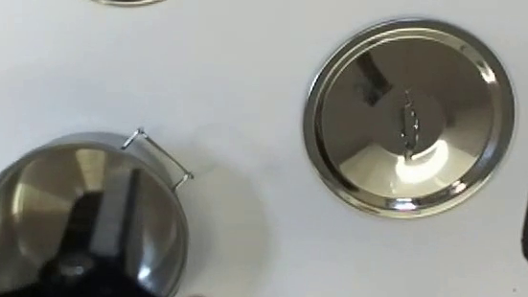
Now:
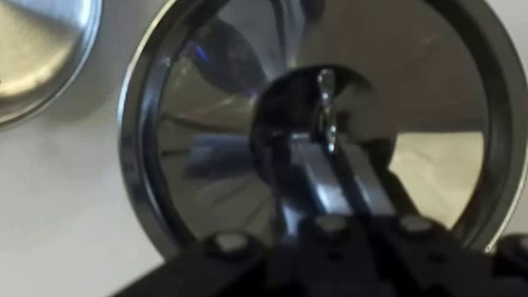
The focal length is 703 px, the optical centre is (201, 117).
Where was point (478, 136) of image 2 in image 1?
out of view
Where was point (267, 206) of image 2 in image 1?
out of view
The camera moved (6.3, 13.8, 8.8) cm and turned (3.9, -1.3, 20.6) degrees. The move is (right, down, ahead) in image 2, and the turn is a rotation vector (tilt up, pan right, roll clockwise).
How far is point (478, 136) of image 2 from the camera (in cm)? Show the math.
In image 1: out of view, so can't triangulate
Estimated depth ≈ 17.7 cm
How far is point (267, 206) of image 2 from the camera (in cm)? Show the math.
In image 1: out of view, so can't triangulate
Estimated depth ≈ 18.4 cm
